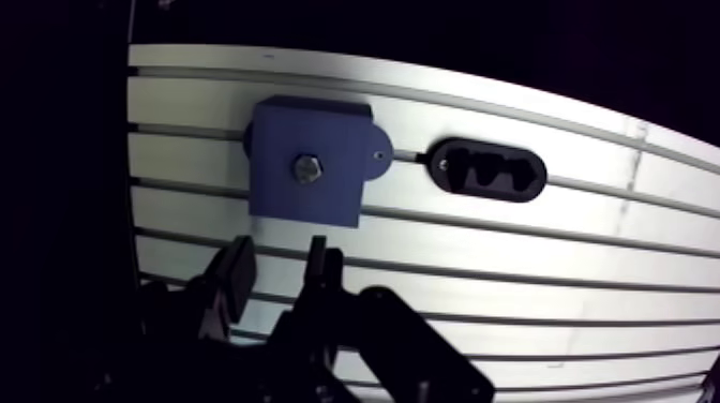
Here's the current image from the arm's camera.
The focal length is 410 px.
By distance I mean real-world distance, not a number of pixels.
* **point 141,212 → point 482,223 length:** 31.3 centimetres
* **point 518,344 z distance from camera:** 39.8 centimetres
* **depth at point 633,77:** 29.4 centimetres
